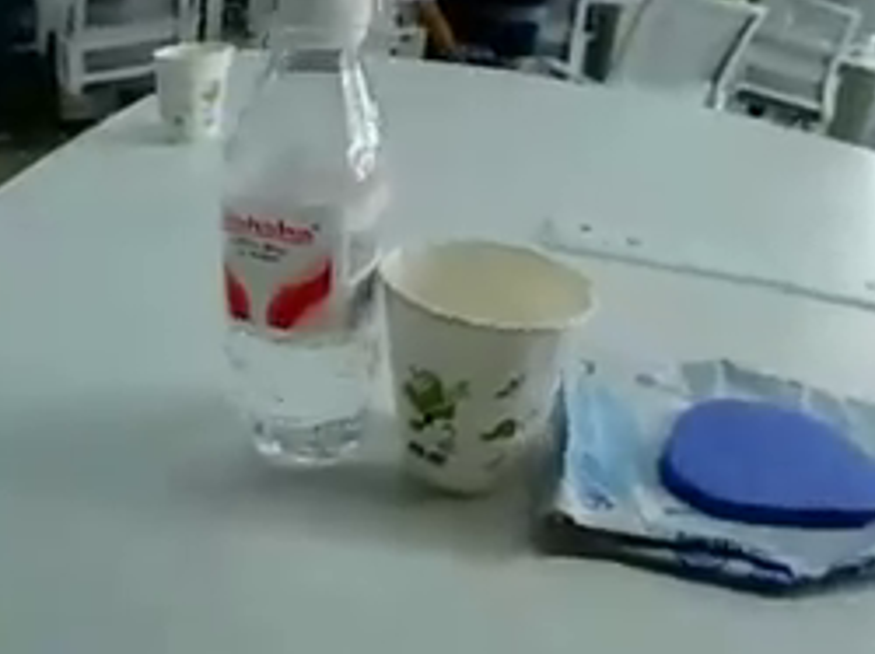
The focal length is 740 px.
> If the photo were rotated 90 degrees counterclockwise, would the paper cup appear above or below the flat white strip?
below
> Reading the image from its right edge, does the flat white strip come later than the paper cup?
no
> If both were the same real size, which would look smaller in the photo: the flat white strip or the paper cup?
the flat white strip
